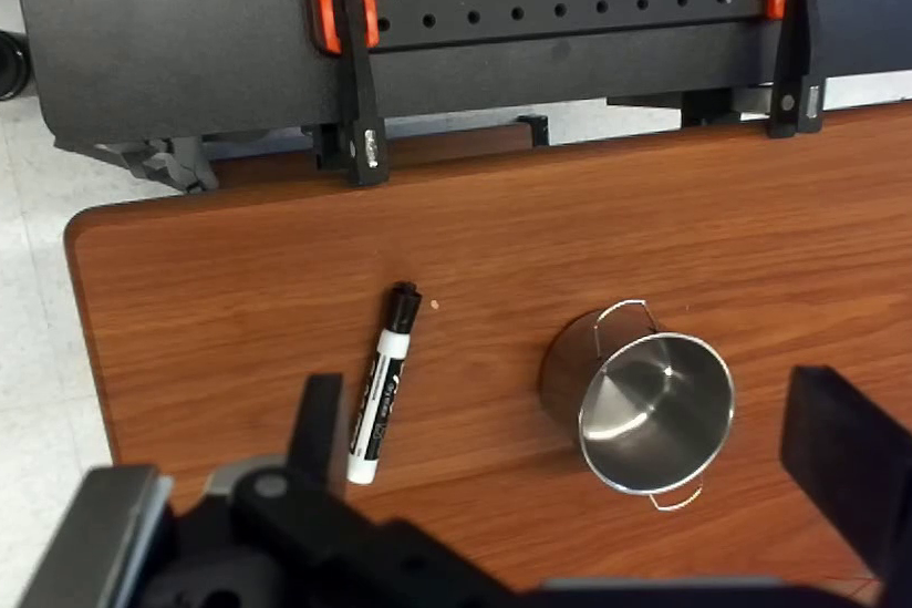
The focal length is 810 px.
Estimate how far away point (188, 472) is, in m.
0.47
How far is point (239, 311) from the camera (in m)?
0.45
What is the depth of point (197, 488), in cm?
47.7
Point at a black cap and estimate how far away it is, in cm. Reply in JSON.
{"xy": [406, 297], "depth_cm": 46.2}
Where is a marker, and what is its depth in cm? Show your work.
Location: (366, 439)
Endpoints: (355, 483), (410, 283)
Size in pixels = √((410 − 355)² + (483 − 283)²) = 207 px
Physical size ≈ 12.8 cm
Distance from the camera = focal length × physical size / size in pixels = 810 × 12.8 / 207 = 50.1 cm
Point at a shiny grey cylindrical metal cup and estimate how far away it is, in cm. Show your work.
Location: (636, 383)
Endpoints: (552, 343), (716, 454)
Size in pixels = √((716 − 552)² + (454 − 343)²) = 198 px
Physical size ≈ 12.4 cm
Distance from the camera = focal length × physical size / size in pixels = 810 × 12.4 / 198 = 50.7 cm
